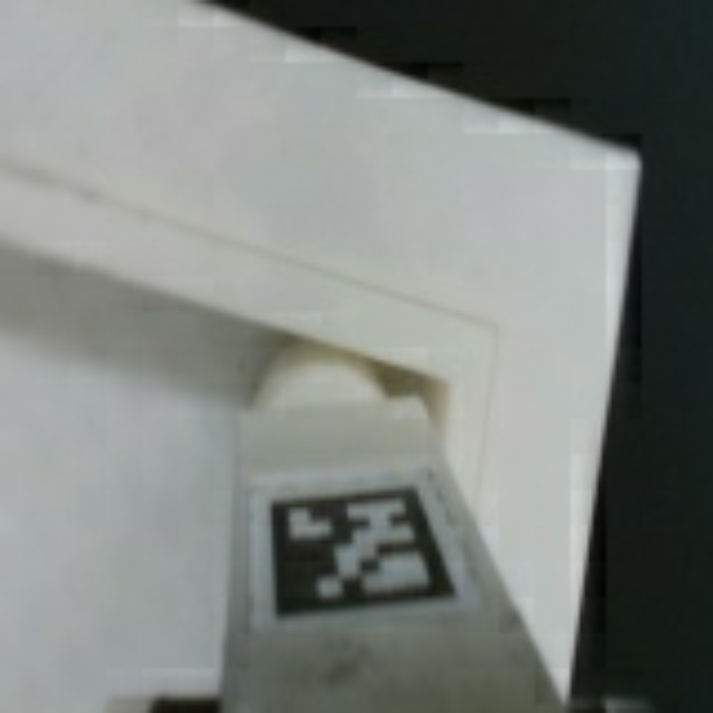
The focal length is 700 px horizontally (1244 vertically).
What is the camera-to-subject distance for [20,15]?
113 millimetres

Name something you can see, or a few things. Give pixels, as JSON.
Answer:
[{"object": "leg", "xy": [358, 554]}]

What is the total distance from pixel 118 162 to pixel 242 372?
3.9 centimetres

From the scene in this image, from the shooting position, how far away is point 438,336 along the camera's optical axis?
12.1 centimetres

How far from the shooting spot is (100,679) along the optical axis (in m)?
0.150

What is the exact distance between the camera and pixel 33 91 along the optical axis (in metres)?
0.114

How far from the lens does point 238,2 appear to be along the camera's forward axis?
14.1 cm

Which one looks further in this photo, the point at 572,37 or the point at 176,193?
the point at 572,37

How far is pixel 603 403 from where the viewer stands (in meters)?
0.124

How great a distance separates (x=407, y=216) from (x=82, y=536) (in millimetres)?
80

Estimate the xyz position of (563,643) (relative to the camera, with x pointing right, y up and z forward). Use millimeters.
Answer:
(37, -29, 127)

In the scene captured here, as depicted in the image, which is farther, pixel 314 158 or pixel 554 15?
pixel 554 15

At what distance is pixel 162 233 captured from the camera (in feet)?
0.381

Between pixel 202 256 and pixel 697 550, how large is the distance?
0.114m

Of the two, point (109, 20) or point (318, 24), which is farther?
point (318, 24)

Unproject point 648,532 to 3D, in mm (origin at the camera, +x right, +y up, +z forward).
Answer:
(64, -22, 157)

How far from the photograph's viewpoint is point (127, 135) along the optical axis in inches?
4.52
